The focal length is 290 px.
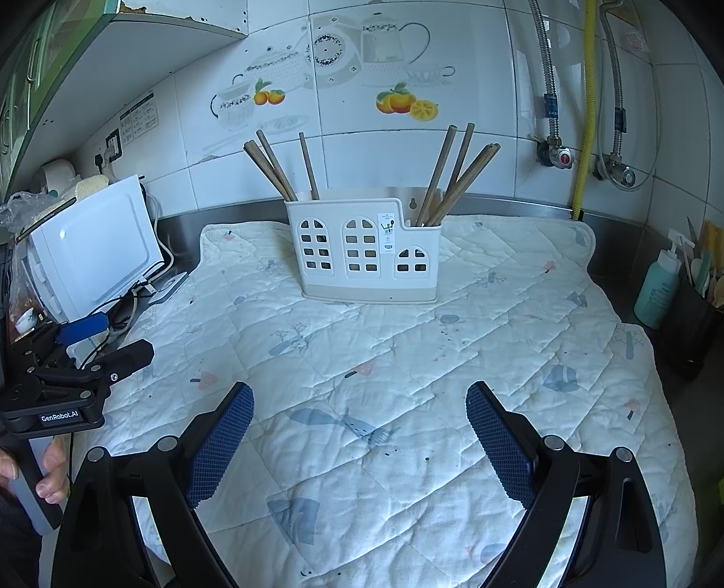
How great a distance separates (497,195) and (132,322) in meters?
0.69

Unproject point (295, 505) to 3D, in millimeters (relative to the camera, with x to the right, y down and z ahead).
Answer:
(-50, 158, 167)

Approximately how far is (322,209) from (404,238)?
0.10 metres

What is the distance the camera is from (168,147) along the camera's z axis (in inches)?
19.48

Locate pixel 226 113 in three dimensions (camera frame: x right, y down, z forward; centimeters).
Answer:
(-26.6, -36.4, 43.9)

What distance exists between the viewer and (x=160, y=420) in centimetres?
22.9

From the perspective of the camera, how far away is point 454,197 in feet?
0.94

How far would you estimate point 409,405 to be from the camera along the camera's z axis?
0.24 m

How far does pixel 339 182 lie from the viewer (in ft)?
1.60

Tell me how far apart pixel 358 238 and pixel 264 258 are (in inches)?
10.53

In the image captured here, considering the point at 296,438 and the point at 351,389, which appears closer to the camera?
the point at 296,438

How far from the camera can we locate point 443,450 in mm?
199

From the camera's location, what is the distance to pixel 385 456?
0.20 m

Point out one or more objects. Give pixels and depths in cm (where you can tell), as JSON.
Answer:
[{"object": "white utensil holder", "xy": [366, 249], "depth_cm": 34.9}, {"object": "quilted mat", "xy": [405, 363], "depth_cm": 28.8}, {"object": "dark utensil pot", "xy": [694, 325]}, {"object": "teal bottle", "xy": [659, 284]}, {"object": "white appliance", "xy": [94, 251]}]

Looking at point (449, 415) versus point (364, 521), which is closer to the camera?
point (364, 521)

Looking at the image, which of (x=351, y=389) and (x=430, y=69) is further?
(x=430, y=69)

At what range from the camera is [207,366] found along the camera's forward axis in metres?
0.30

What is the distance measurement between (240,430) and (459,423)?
0.639 feet
